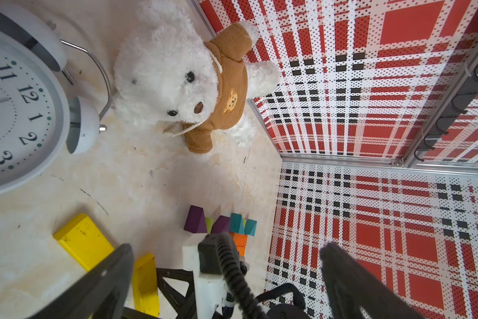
pre-approach TCP alignment for the white alarm clock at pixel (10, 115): Left: 0.149m; up: 0.044m.
the small purple block at pixel (196, 223) distance from fingertips: 0.264m.
the plush bear lateral position vs fingertips: Left: 0.045m.
TCP advance needed to reach the white alarm clock: 0.065m.
the plush bear vertical displacement from end effector boresight, wrist camera: Up: 0.049m.
